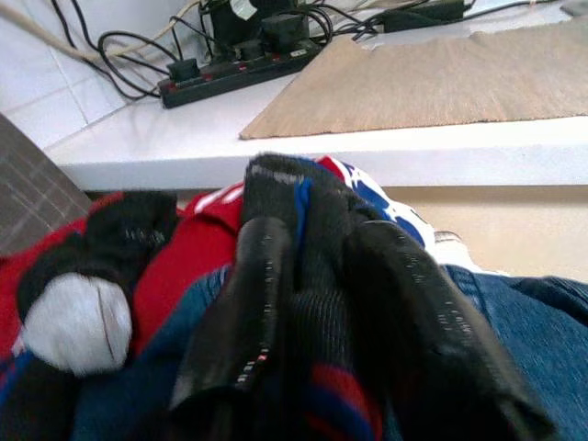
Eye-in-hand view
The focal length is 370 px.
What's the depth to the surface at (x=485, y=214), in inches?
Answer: Estimated at 11.9 in.
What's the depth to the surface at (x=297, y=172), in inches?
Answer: Estimated at 5.6 in.
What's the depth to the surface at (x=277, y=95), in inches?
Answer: Estimated at 18.3 in.
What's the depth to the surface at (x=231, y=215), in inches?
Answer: Estimated at 6.5 in.
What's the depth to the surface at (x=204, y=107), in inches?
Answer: Estimated at 19.1 in.
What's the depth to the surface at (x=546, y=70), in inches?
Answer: Estimated at 13.9 in.
